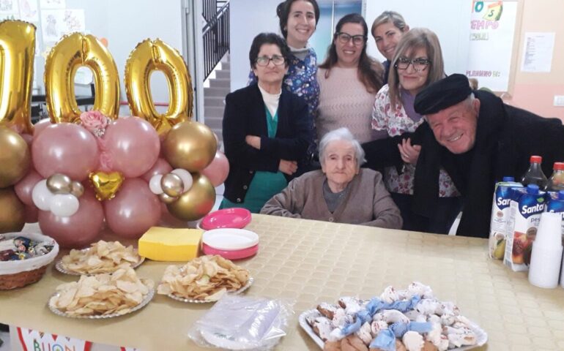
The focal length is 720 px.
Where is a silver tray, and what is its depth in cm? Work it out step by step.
Position in the image: (103, 316)
Edges: (53, 312), (152, 297)
Span in pixels = √((152 - 53)² + (312 - 297)²) = 100 px
True span ≈ 26.3 cm
Depth = focal length · true span / span in pixels = 720 · 26.3 / 100 = 189.4 cm
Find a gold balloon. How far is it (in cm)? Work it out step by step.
Position in the image: (142, 88)
Edges: (145, 39), (170, 128)
Span in pixels = √((170 - 145)² + (128 - 39)²) = 92 px
True span ≈ 31.6 cm
Depth = focal length · true span / span in pixels = 720 · 31.6 / 92 = 247.3 cm
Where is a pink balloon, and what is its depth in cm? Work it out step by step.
Position in the image: (65, 151)
Edges: (31, 148), (97, 154)
Span in pixels = √((97 - 31)² + (154 - 148)²) = 66 px
True span ≈ 19.7 cm
Depth = focal length · true span / span in pixels = 720 · 19.7 / 66 = 214.9 cm
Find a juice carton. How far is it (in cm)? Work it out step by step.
Position in the image: (523, 225)
Edges: (514, 270), (531, 184)
Span in pixels = √((531 - 514)² + (270 - 184)²) = 88 px
True span ≈ 25.6 cm
Depth = focal length · true span / span in pixels = 720 · 25.6 / 88 = 209.5 cm
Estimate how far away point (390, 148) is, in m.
3.180
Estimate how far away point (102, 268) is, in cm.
203.1
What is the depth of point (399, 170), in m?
3.234
